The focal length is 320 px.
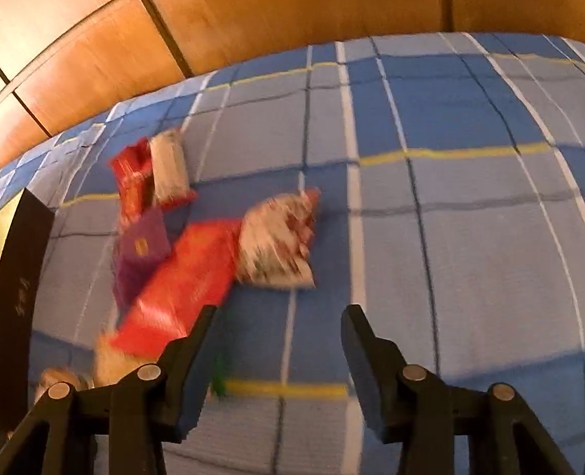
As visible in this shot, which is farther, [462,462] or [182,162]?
[182,162]

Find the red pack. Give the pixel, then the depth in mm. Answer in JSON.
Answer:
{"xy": [186, 280], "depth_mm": 177}

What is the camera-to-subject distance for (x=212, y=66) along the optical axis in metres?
0.408

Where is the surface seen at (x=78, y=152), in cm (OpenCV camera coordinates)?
(-31.1, -12.2, 36.9)

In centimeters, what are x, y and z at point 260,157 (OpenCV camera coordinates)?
(-2.6, -6.5, 25.3)

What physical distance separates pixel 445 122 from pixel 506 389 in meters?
0.218

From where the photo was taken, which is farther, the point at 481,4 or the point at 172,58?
the point at 172,58

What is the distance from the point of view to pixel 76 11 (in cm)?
29.6

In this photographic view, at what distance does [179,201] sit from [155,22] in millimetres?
314

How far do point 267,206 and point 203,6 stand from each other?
33.4 centimetres

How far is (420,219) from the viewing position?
18.6cm

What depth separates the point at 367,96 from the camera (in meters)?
0.262

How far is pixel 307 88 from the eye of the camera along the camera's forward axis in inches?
11.53

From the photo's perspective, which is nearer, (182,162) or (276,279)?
(276,279)

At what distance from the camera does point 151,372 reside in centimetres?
7.0

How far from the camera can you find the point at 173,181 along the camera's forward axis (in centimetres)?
24.0

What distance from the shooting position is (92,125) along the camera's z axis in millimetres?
403

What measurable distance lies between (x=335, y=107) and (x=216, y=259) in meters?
0.174
